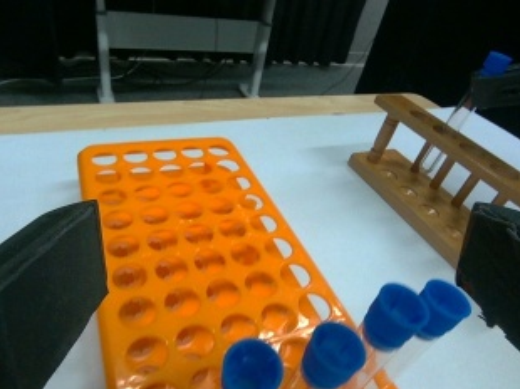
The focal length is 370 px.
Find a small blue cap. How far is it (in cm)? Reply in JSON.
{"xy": [252, 364], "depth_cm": 9.8}
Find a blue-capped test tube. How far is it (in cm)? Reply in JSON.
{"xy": [398, 312], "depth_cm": 11.5}
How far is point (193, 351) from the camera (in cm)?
17.2
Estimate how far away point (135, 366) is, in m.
0.159
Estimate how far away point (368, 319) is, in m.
0.120
